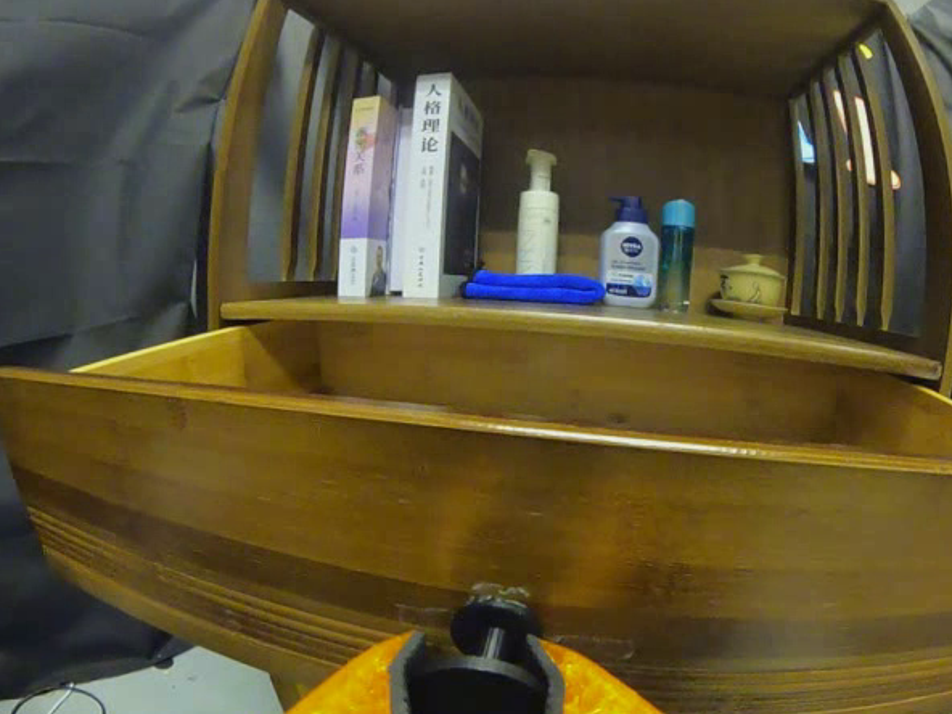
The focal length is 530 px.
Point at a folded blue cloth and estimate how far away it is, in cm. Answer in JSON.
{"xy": [534, 288], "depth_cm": 47.6}
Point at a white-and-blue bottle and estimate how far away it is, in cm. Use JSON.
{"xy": [629, 254], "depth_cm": 49.5}
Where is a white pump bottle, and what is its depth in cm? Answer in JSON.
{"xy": [539, 214], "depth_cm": 50.4}
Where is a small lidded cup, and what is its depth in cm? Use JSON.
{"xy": [750, 287], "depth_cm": 48.9}
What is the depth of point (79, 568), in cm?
19.7
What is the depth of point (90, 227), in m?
0.620
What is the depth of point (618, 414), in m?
0.424
